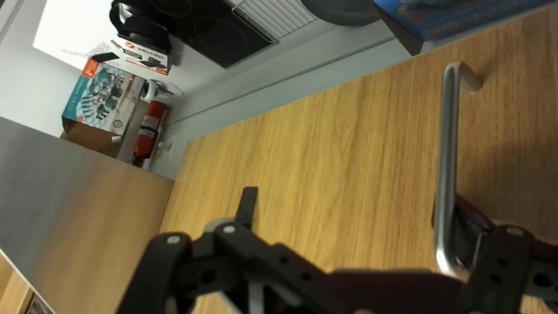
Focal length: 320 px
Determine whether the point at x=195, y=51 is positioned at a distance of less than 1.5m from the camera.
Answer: yes
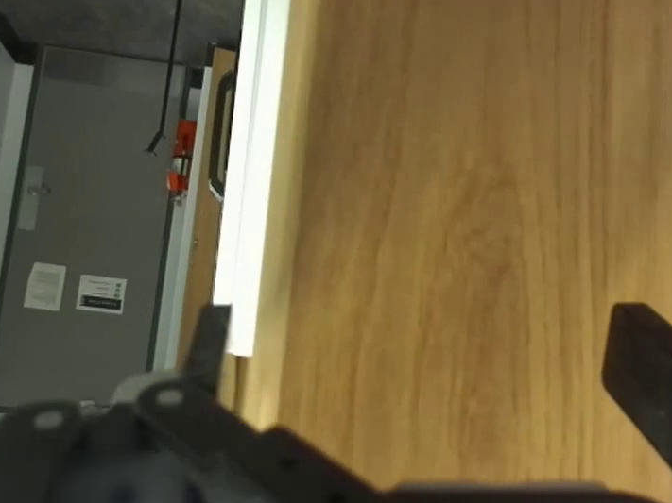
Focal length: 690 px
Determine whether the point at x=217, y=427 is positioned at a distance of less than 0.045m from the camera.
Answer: no
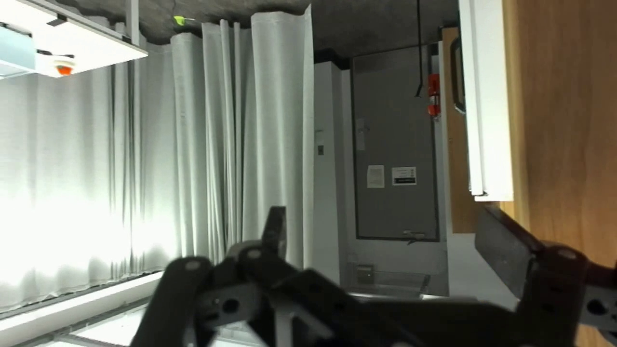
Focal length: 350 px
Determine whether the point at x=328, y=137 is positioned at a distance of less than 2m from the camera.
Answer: no
